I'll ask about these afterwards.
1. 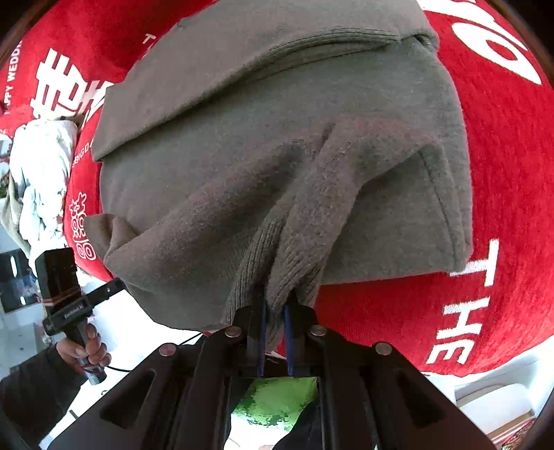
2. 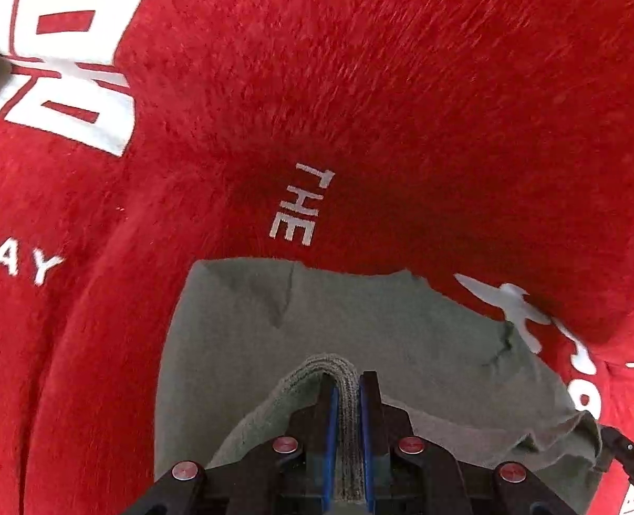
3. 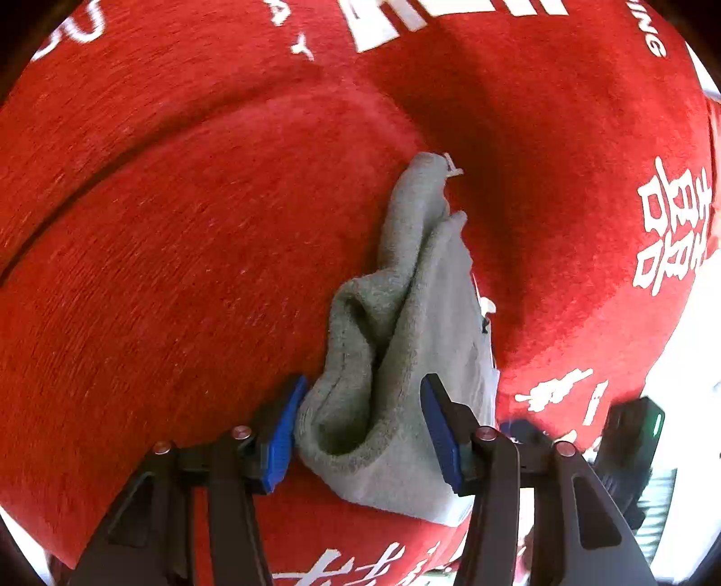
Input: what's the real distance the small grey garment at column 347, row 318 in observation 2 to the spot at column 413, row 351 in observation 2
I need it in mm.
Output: 59
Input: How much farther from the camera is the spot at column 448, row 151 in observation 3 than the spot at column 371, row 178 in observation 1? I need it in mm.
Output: 208
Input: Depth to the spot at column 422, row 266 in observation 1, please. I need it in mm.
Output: 89
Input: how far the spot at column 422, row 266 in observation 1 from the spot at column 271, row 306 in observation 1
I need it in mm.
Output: 82
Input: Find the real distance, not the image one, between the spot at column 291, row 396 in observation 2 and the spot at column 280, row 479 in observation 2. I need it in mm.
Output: 64
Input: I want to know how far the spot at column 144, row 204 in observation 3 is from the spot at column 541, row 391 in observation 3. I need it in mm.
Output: 755
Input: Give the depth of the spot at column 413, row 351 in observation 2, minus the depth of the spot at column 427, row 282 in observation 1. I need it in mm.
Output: 132
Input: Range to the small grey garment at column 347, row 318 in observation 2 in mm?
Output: 222
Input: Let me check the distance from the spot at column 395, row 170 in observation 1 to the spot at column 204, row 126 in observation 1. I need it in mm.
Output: 134
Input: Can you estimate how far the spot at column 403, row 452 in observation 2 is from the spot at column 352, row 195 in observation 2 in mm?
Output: 226
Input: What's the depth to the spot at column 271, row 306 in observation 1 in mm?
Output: 105
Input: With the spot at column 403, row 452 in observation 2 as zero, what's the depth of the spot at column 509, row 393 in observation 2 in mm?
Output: 179
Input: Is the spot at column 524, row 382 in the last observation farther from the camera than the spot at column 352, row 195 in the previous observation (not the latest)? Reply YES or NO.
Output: YES
